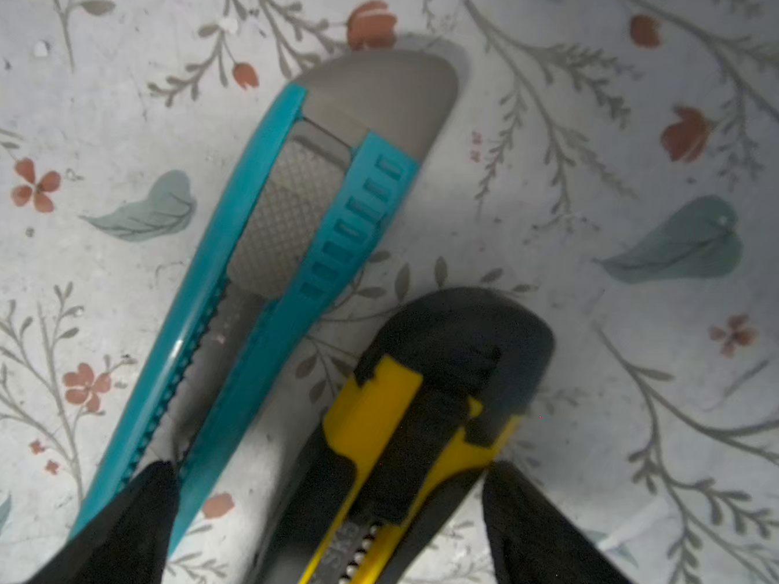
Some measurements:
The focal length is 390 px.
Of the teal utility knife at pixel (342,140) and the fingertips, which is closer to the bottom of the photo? the fingertips
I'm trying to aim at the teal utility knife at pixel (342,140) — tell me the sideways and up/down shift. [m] 0.003 m to the right, 0.072 m up
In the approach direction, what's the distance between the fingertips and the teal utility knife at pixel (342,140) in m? 0.020 m
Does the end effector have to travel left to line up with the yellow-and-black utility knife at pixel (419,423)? nope
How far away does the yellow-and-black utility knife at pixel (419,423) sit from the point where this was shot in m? 0.085 m
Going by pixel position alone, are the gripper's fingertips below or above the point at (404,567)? above
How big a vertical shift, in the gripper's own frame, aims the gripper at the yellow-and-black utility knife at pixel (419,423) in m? 0.020 m up
